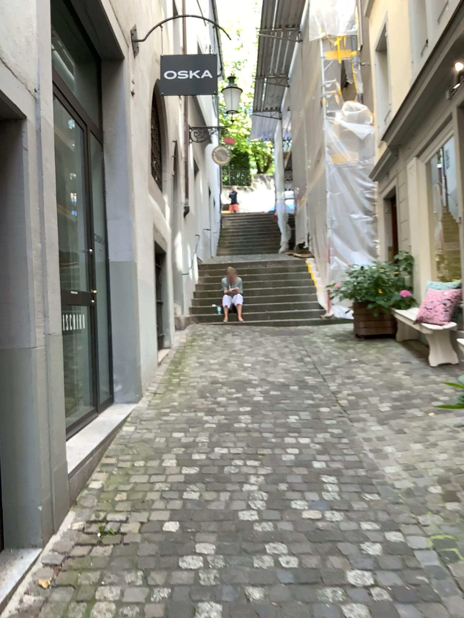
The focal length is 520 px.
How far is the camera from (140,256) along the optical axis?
488 centimetres

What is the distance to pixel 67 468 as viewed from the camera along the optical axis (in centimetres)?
271

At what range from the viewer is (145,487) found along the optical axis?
114 inches

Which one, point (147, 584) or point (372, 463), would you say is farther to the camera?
point (372, 463)

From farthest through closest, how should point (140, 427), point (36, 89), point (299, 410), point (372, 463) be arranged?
point (299, 410), point (140, 427), point (372, 463), point (36, 89)

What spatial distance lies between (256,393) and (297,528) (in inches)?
95.3

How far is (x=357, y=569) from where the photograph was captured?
214cm

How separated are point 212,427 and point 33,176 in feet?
7.48

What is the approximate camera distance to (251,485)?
2.92 meters

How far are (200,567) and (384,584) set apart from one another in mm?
737

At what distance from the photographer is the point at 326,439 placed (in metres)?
3.62

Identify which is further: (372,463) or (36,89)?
(372,463)

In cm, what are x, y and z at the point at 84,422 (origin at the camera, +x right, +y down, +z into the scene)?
(-107, 83, 374)

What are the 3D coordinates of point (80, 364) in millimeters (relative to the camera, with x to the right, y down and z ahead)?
(-1224, 459, 4160)

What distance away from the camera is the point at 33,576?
2.10m

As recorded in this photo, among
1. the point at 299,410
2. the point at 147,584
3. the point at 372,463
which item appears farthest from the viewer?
the point at 299,410

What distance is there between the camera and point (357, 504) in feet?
8.87

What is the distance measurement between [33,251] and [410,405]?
3.18 m

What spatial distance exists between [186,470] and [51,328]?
124 cm

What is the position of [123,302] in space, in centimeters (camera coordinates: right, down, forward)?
(-100, -5, 473)

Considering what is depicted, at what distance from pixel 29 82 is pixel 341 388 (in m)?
3.67

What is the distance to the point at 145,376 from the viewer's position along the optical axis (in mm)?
4828
